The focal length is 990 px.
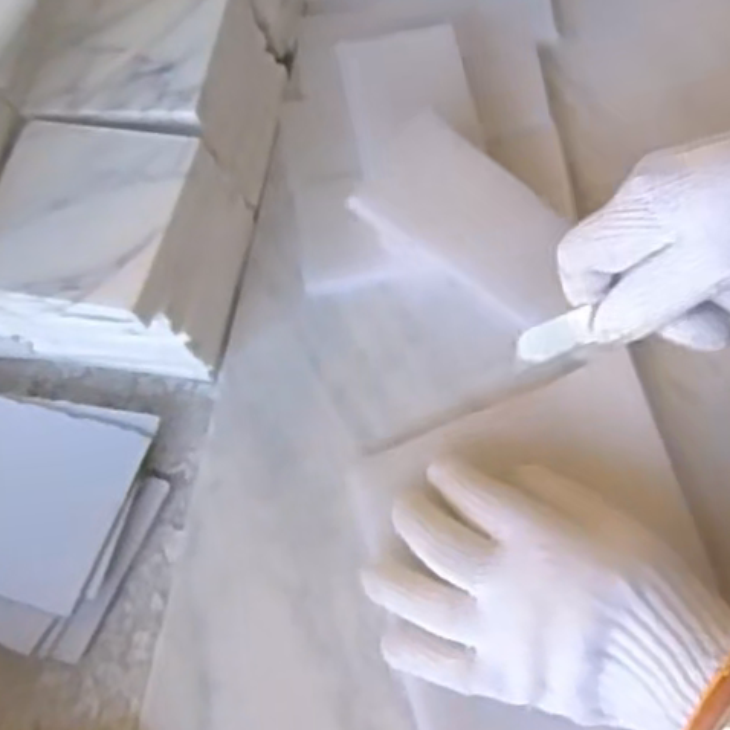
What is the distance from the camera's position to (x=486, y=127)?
0.563m

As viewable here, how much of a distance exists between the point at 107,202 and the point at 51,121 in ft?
0.210

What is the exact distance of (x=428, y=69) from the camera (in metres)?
0.575

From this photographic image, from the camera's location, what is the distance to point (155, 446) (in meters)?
0.548

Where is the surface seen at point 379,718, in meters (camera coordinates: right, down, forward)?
(0.007, 0.164, 0.461)

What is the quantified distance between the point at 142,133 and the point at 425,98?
16.3cm

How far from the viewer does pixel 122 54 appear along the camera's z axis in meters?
0.536

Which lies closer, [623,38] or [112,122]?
[112,122]

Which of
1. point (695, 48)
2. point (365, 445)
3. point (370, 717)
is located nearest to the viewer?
point (370, 717)

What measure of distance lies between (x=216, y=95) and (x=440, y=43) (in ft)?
0.461

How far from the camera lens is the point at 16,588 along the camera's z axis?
51.4cm

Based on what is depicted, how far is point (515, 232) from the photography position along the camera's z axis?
1.673 feet

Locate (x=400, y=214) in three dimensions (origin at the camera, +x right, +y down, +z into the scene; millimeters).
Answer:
(19, -79, 514)

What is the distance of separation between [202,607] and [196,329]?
0.140m

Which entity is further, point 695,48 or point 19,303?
point 695,48

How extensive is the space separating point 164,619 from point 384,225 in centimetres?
22.8

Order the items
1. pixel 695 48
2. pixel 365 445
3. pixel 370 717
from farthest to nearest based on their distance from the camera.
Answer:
pixel 695 48 → pixel 365 445 → pixel 370 717

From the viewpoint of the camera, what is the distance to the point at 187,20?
535 millimetres

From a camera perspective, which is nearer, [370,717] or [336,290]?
[370,717]

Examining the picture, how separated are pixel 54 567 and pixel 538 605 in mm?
252

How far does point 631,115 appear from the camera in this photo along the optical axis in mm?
567

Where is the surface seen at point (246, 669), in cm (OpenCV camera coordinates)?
(-5.6, 14.6, 48.3)

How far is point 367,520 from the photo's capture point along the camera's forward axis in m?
0.493
